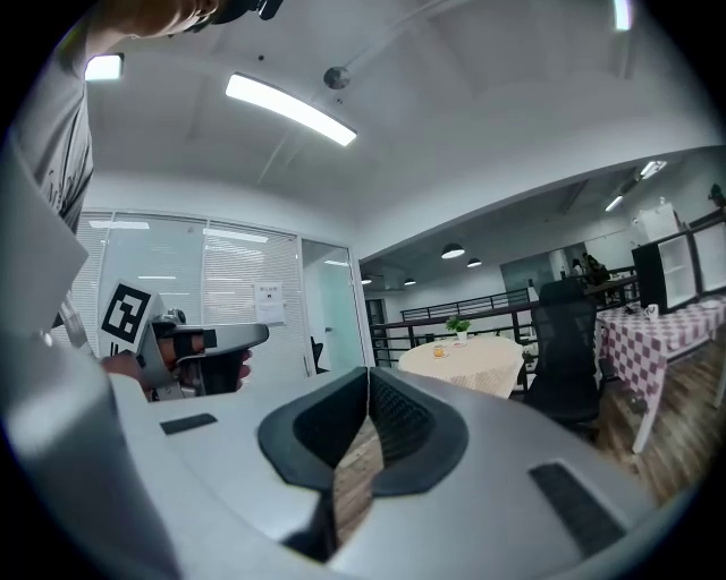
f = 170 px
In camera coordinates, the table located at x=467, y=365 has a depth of 99.5 centimetres.
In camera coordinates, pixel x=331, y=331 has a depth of 313.2 centimetres.
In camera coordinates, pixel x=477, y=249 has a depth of 609.5 centimetres.
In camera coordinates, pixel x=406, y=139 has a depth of 226.1 centimetres.
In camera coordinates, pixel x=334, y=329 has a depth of 309.0 centimetres.
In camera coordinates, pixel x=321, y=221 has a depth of 261.0 centimetres.
